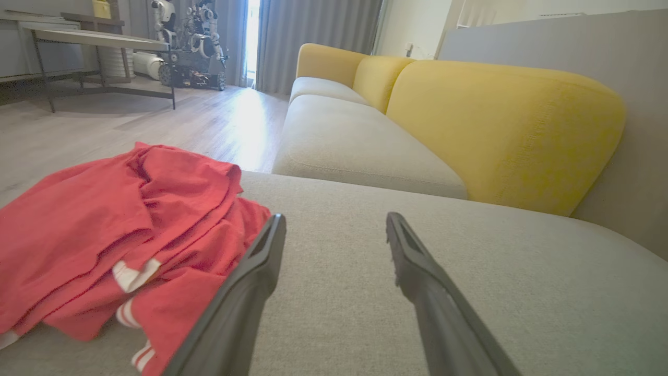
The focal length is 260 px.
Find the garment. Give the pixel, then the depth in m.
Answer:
(104,239), 0.181 m

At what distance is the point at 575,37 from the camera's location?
0.825 meters

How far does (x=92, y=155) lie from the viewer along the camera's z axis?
1131 millimetres

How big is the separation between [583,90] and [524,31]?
0.675 metres

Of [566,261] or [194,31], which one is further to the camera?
[194,31]

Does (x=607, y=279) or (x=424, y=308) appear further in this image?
(x=607, y=279)

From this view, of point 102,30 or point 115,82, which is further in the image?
point 115,82

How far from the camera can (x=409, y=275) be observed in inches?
3.13

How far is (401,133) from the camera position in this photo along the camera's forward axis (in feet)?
3.474

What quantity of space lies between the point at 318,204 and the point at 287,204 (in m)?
0.046

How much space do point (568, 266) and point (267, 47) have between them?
12.388 feet

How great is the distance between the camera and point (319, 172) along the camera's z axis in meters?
0.653

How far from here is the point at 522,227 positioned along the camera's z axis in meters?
0.449

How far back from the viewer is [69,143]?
118.5 centimetres

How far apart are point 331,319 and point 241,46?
3836mm

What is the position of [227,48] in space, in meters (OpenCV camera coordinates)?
(-1.363, -1.930, 3.219)

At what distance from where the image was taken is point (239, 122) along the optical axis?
79.14 inches

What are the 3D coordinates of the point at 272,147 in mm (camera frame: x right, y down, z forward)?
(-406, -346, 1687)
